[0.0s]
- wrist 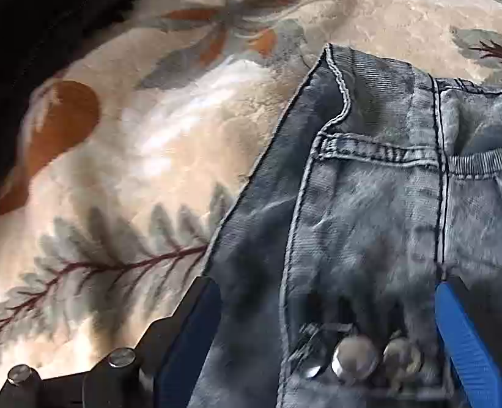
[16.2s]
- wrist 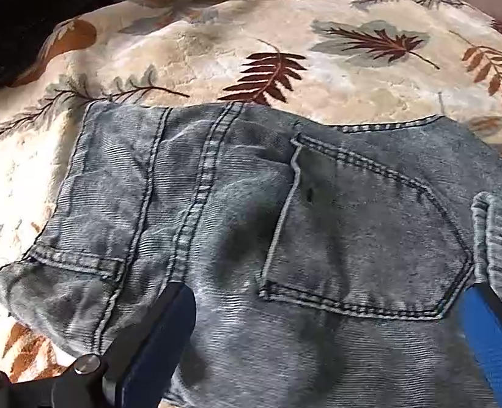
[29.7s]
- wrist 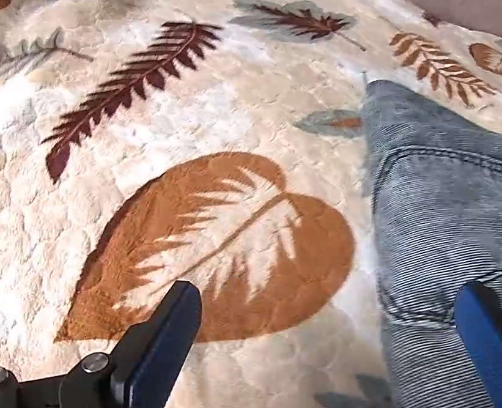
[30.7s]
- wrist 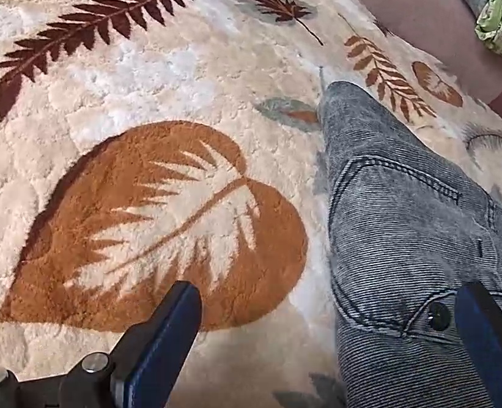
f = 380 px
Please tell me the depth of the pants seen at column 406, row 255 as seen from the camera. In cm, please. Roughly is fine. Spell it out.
Seventeen centimetres.
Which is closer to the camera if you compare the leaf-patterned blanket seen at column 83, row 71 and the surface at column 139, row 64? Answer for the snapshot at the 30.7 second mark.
The leaf-patterned blanket seen at column 83, row 71.
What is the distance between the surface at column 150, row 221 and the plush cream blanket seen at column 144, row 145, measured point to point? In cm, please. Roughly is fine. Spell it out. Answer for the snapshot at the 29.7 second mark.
Six centimetres.
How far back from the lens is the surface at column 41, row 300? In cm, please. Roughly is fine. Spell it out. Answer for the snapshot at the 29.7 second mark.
Fifteen centimetres.
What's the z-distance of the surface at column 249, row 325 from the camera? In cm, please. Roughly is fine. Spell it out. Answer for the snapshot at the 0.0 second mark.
Fourteen centimetres.
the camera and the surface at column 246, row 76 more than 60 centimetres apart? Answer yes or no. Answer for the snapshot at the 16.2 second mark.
No.
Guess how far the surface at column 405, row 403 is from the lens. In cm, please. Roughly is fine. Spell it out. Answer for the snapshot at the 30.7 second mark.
Thirteen centimetres.
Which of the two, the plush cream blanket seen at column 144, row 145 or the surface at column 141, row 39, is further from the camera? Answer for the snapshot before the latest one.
The surface at column 141, row 39.
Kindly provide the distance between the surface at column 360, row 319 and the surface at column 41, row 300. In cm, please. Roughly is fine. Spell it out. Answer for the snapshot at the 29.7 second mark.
Fifteen centimetres.
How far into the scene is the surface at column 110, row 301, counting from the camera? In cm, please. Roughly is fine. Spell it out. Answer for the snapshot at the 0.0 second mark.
Seventeen centimetres.
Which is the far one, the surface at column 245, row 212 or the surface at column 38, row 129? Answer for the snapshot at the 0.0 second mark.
The surface at column 38, row 129.
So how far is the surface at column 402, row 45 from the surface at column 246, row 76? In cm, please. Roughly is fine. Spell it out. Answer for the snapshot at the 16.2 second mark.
Twenty centimetres.
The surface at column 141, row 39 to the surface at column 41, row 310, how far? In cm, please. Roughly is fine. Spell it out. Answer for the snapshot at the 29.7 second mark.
Twenty-four centimetres.
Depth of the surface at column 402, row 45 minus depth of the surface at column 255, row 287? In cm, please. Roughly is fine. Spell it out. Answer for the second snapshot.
Twenty-two centimetres.
